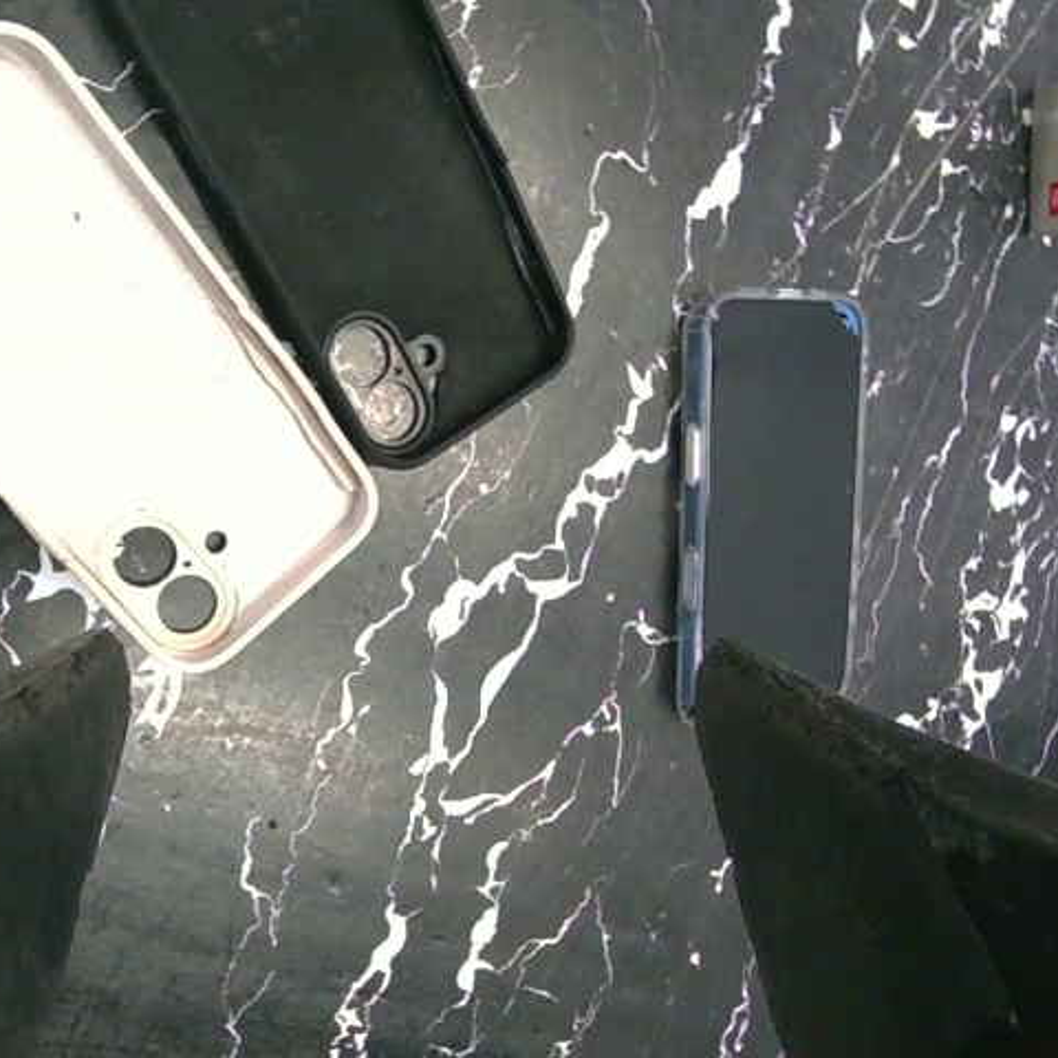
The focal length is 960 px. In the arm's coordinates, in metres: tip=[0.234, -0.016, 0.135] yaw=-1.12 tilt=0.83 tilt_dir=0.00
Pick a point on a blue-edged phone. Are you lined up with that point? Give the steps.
Blue-edged phone: at (768, 342)
Spot straight below the gripper: (226, 544)
Gap right in the image: about 0.178 m
Gap up in the image: about 0.057 m
Image right, in the arm's axes = (cos(yaw), sin(yaw)) = (cos(-1.12), sin(-1.12)) = (0.436, -0.900)
Image up, in the arm's axes = (-sin(yaw), cos(yaw)) = (0.900, 0.436)
Move = gap right * image right + gap up * image up = 0.178 * (0.436, -0.900) + 0.057 * (0.900, 0.436) = (0.129, -0.135) m
New position = tip + move = (0.234, -0.016) + (0.129, -0.135) = (0.363, -0.151) m
Length of the move = sqrt(0.129^2 + (-0.135)^2) = 0.187 m
Lined up (within 0.02 m)? 0.187 >= 0.02, so no
